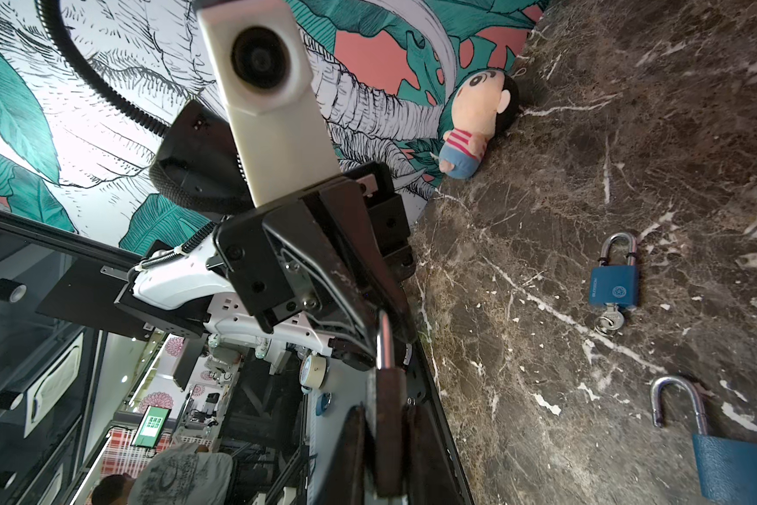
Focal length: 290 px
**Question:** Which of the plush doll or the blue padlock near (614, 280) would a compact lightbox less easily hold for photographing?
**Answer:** The plush doll

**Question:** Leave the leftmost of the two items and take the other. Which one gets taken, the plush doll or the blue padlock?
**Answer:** The blue padlock

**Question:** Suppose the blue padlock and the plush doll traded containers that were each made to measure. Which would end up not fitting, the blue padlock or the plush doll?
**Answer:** The plush doll

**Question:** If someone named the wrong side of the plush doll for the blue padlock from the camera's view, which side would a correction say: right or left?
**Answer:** Right

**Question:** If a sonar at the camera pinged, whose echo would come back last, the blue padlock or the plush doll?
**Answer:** The plush doll

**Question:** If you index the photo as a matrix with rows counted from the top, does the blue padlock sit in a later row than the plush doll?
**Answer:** Yes

